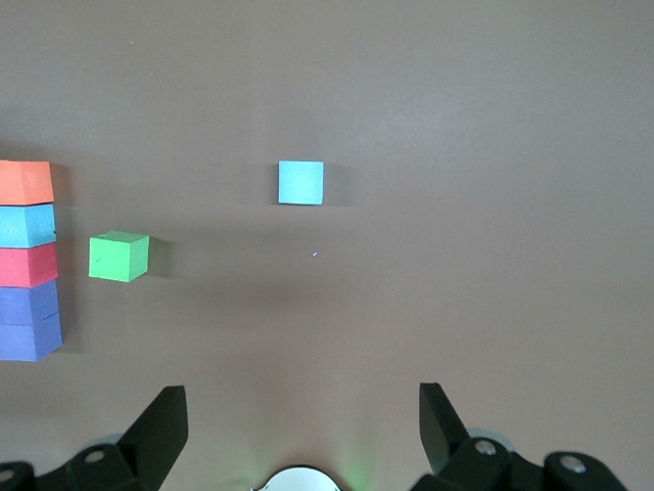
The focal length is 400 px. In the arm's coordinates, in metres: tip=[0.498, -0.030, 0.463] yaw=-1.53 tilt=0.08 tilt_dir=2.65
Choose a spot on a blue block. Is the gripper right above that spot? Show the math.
Blue block: at (300, 178)
Spot straight below the gripper: (331, 230)
Error right in the image ~ -0.040 m
Error up in the image ~ 0.082 m
Image right, in the arm's axes = (cos(yaw), sin(yaw)) = (cos(-1.53), sin(-1.53)) = (0.041, -0.999)
Image up, in the arm's axes = (-sin(yaw), cos(yaw)) = (0.999, 0.041)
Move = error right * image right + error up * image up = -0.040 * (0.041, -0.999) + 0.082 * (0.999, 0.041) = (0.080, 0.043) m
New position = tip + move = (0.498, -0.030) + (0.080, 0.043) = (0.578, 0.013) m
Length of the move = sqrt(0.080**2 + 0.043**2) = 0.091 m
Lined up (within 0.02 m)? 0.091 >= 0.02, so no
